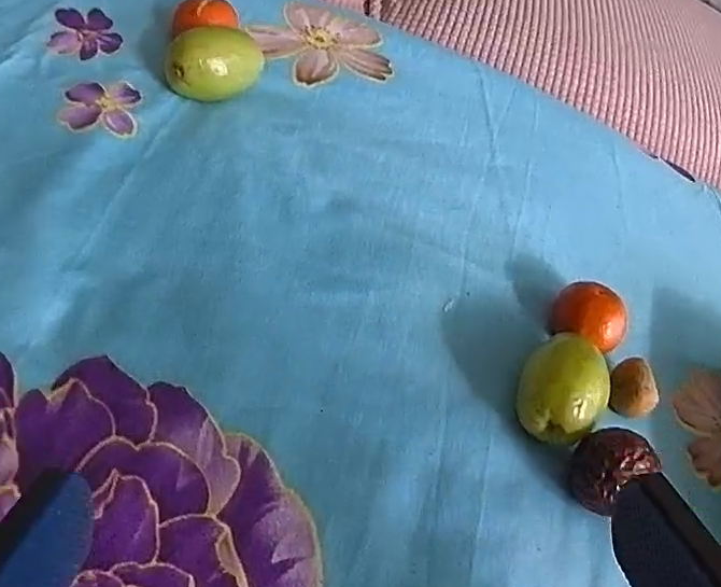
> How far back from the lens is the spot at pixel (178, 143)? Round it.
Depth: 29cm.
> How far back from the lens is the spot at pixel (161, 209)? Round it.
Depth: 27cm.
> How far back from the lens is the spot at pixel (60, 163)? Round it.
Depth: 26cm.
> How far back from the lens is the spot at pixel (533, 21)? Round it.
Depth: 49cm.
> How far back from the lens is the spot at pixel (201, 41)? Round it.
Depth: 30cm.
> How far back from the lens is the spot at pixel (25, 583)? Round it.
Depth: 8cm.
